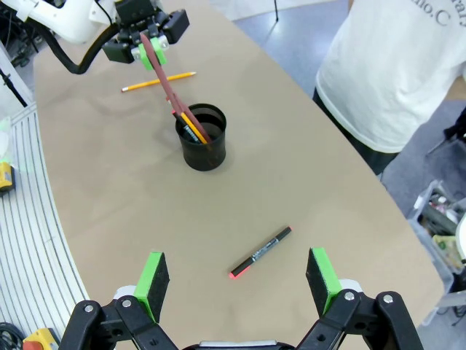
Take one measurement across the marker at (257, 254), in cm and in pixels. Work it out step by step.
True span ≈ 13.2 cm
Opposite edges: (230, 276), (291, 229)
Apparent span = √((291 - 230)² + (276 - 229)²) = 77 px
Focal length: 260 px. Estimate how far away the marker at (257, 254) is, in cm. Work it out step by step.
Distance = focal length · true span / apparent span = 260 · 13.2 / 77 = 44.6 cm
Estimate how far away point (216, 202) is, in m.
0.470
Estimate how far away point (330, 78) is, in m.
0.671
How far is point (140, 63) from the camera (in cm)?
60.3
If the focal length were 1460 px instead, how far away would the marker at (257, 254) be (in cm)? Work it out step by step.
Distance = focal length · true span / apparent span = 1460 · 13.2 / 77 = 250.3 cm
